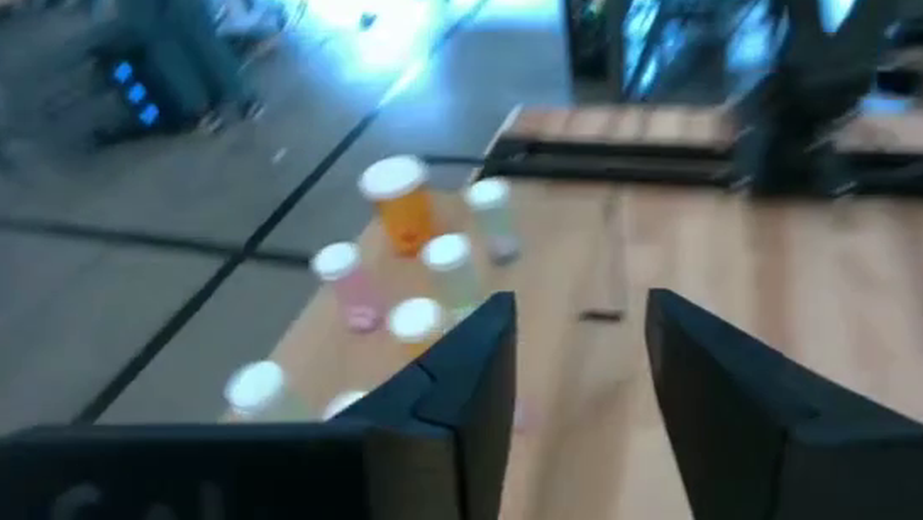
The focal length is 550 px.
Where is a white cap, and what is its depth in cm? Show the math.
Pixel: (395, 175)
Endpoints: (359, 186), (426, 169)
Size in pixels = sqrt((426 - 359)**2 + (186 - 169)**2) = 69 px
Real size ~ 4.9 cm
Distance = focal length * real size / size in pixels = 550 * 4.9 / 69 = 39.1 cm
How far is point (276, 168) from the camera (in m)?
2.498
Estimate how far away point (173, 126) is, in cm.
301.3
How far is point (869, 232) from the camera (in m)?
0.576
